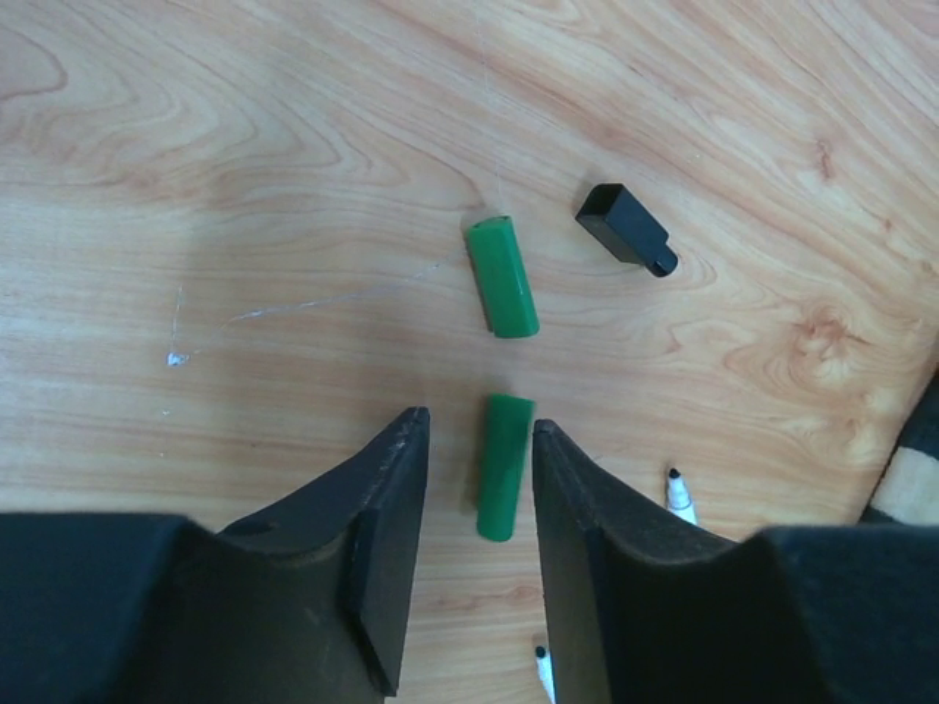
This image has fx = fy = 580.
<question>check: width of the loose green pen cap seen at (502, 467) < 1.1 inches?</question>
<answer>Yes.</answer>
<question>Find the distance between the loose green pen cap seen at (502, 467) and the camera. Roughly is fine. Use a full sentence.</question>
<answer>The camera sees the loose green pen cap seen at (502, 467) at a depth of 6 inches.</answer>
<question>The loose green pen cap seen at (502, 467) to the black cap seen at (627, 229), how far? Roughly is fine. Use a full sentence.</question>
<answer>A string stretched from the loose green pen cap seen at (502, 467) to the black cap seen at (627, 229) would measure 3 inches.</answer>
